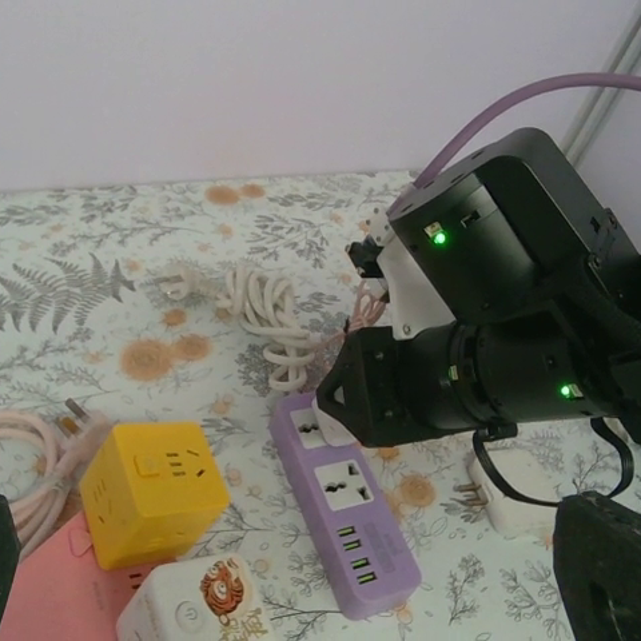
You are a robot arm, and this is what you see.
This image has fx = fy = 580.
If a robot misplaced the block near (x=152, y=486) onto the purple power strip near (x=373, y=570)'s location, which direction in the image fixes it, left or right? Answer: Left
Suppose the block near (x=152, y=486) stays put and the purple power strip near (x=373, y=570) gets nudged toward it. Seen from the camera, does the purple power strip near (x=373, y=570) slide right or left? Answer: Left
